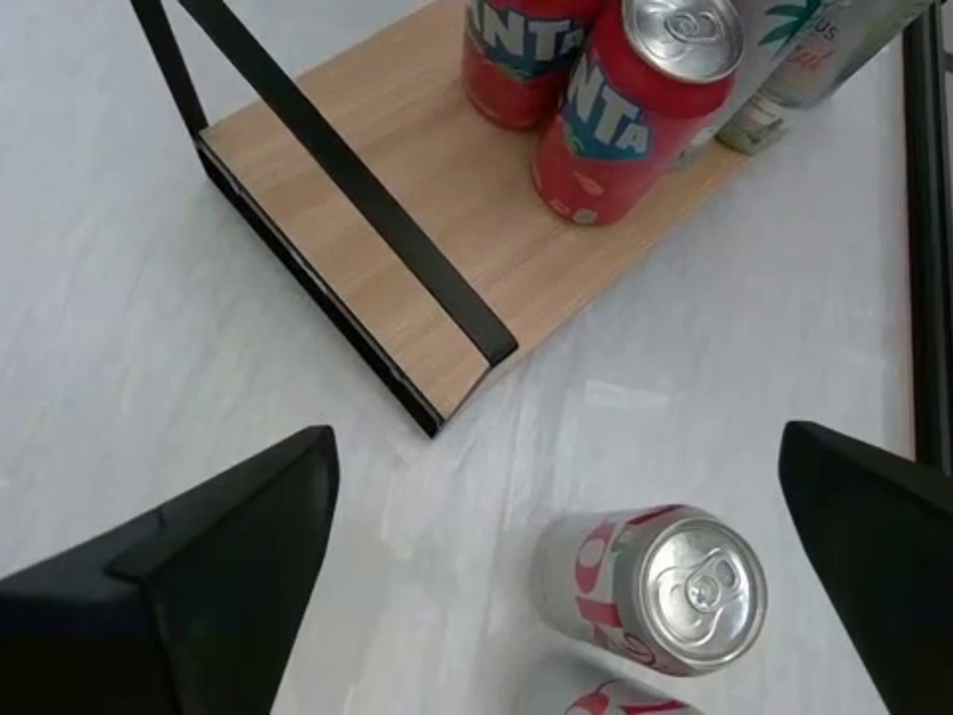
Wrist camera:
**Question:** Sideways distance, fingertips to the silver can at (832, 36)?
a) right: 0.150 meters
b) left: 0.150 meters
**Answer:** a) right: 0.150 meters

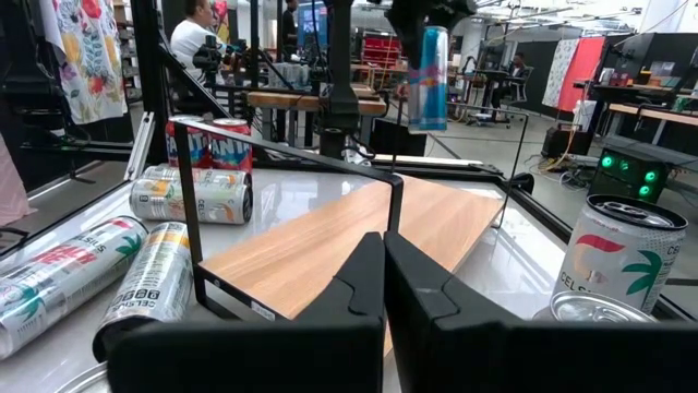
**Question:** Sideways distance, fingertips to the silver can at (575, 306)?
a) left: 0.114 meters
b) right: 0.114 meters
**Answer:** b) right: 0.114 meters

